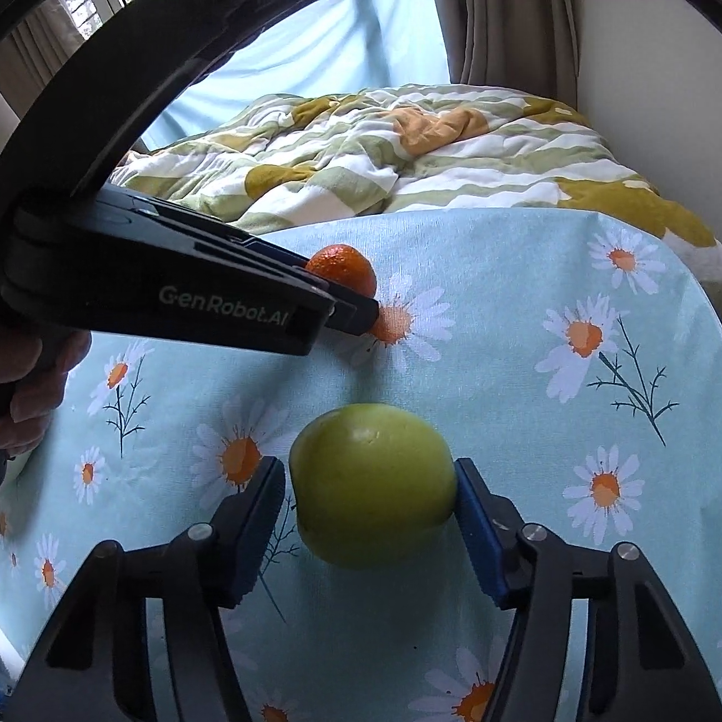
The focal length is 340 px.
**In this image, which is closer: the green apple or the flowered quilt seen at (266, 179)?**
green apple

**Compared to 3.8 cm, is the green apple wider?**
Yes.

